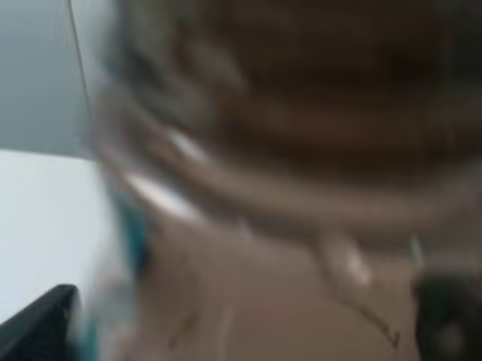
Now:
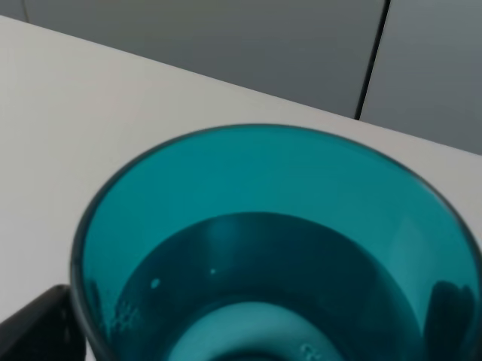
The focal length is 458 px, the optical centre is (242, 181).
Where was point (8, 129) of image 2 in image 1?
out of view
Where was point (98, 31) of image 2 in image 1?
out of view
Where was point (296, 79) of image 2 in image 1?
[24, 111]
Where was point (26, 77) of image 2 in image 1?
out of view
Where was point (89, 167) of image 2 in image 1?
out of view
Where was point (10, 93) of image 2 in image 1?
out of view
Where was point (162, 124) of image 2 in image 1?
out of view
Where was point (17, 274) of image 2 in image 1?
out of view
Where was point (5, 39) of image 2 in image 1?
out of view
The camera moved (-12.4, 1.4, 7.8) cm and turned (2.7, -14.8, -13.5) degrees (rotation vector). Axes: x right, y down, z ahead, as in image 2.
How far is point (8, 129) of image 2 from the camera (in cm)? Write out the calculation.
Same point in image 1: out of view, so can't triangulate
Estimated depth ≈ 23.5 cm
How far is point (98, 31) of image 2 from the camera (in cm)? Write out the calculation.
Same point in image 1: out of view, so can't triangulate
Estimated depth ≈ 48.5 cm
